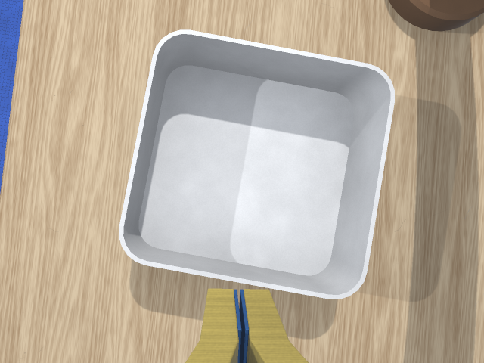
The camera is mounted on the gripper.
the bin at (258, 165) lateral position vs fingertips - Right by 1.1 in
the bin forward separation from the gripper tips along the gripper's pointing direction - 6.5 in
lateral move to align with pixel (324, 57) - Right by 2.5 in
pixel (1, 293) lateral offset from jaws - Left by 6.6 in
L/R of pixel (342, 247) w.r.t. gripper - Right
approach-axis distance from fingertips to pixel (1, 293) - 4.9 in
